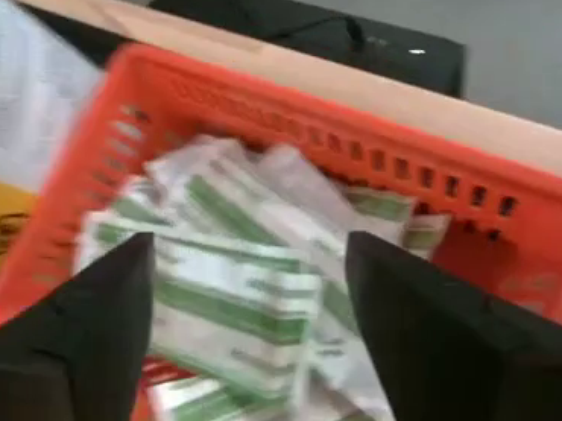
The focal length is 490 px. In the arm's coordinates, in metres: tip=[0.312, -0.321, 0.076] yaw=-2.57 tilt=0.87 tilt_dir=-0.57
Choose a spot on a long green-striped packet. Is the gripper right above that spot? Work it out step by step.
Long green-striped packet: pixel (237, 297)
Where the gripper would land: (303, 276)
Offset right in the image ≈ -0.020 m
Offset up in the image ≈ -0.005 m
Image right, in the arm's axes = (cos(yaw), sin(yaw)) = (cos(-2.57), sin(-2.57)) = (-0.841, -0.541)
Image up, in the arm's axes = (-sin(yaw), cos(yaw)) = (0.541, -0.841)
Move = offset right × image right + offset up × image up = -0.020 × (-0.841, -0.541) + (-0.005) × (0.541, -0.841) = (0.014, 0.015) m
New position = tip + move = (0.312, -0.321) + (0.014, 0.015) = (0.326, -0.306) m
Distance to move = √(0.014² + 0.015²) = 0.021 m
Lined up (within 0.02 m)? 0.021 ≥ 0.02, so no
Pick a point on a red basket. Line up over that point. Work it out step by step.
Red basket: pixel (527, 243)
Where the gripper would land: (303, 276)
Offset right in the image ≈ 0.058 m
Offset up in the image ≈ 0.008 m
Image right, in the arm's axes = (cos(yaw), sin(yaw)) = (cos(-2.57), sin(-2.57)) = (-0.841, -0.541)
Image up, in the arm's axes = (-sin(yaw), cos(yaw)) = (0.541, -0.841)
Move = offset right × image right + offset up × image up = 0.058 × (-0.841, -0.541) + 0.008 × (0.541, -0.841) = (-0.044, -0.038) m
New position = tip + move = (0.312, -0.321) + (-0.044, -0.038) = (0.268, -0.359) m
Distance to move = √((-0.044)² + (-0.038)²) = 0.058 m
Lined up before the move (within 0.02 m)? 0.058 ≥ 0.02, so no
